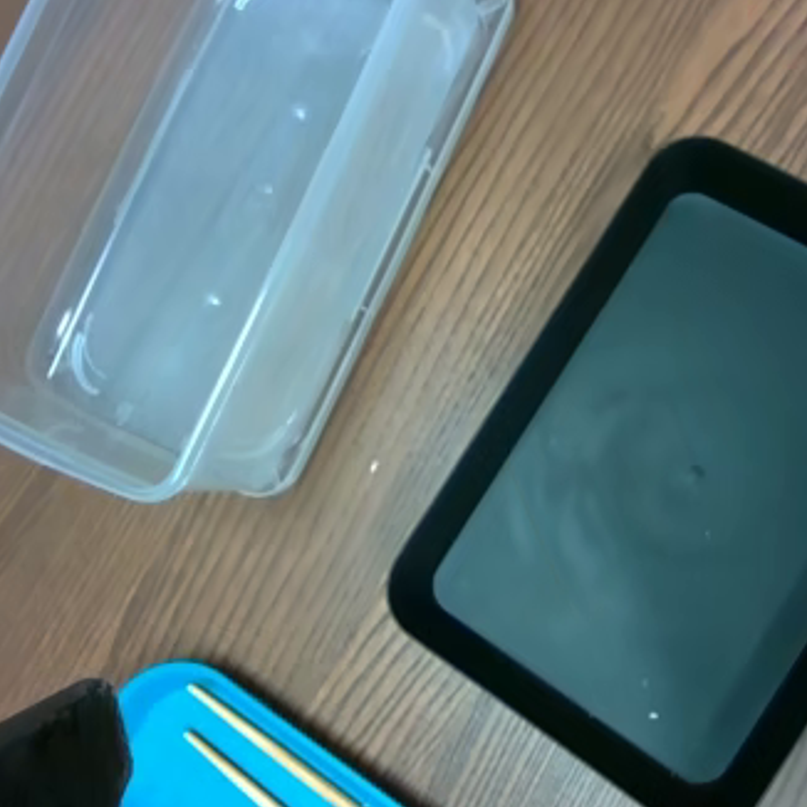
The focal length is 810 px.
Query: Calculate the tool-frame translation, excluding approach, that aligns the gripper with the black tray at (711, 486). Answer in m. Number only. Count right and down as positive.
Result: (0.10, 0.11)
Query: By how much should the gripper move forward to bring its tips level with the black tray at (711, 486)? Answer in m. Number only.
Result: 0.27
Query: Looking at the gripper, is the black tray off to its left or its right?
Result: right
